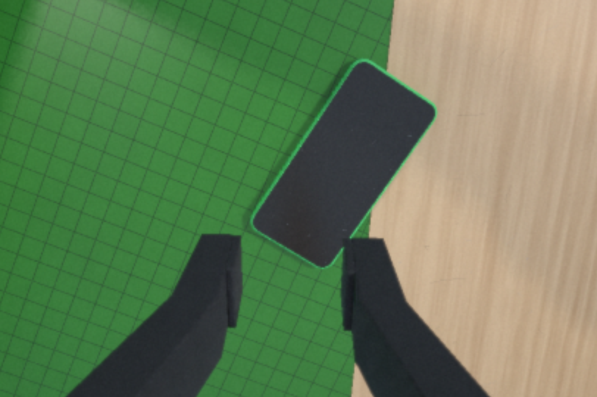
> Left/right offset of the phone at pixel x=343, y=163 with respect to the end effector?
My estimate is 2.9 cm to the right.
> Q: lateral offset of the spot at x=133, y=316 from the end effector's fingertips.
Something like 13.9 cm to the left.
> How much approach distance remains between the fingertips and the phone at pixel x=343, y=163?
The phone at pixel x=343, y=163: 25.9 cm.
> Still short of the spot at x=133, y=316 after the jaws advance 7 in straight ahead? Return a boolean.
true
